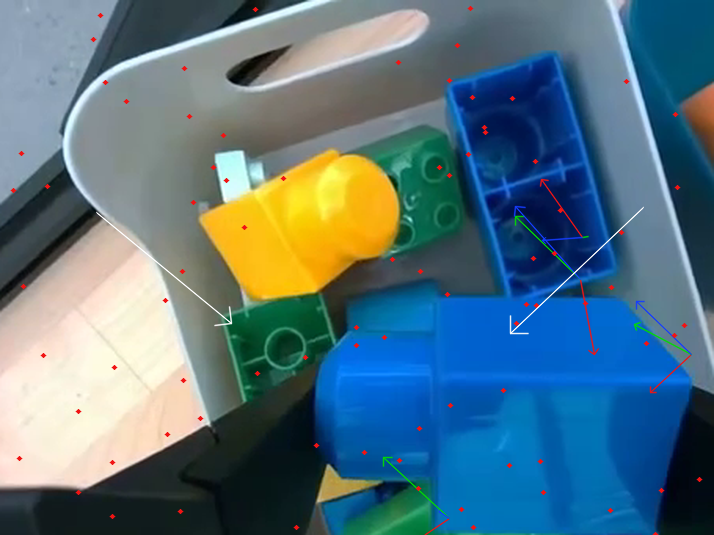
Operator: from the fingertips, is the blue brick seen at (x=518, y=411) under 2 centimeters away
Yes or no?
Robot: No
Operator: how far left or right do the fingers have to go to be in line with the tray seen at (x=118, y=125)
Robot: Left by 8.7 centimeters
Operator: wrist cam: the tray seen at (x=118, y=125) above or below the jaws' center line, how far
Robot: Up by 5.0 centimeters
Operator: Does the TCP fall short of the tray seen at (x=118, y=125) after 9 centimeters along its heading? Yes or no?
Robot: No
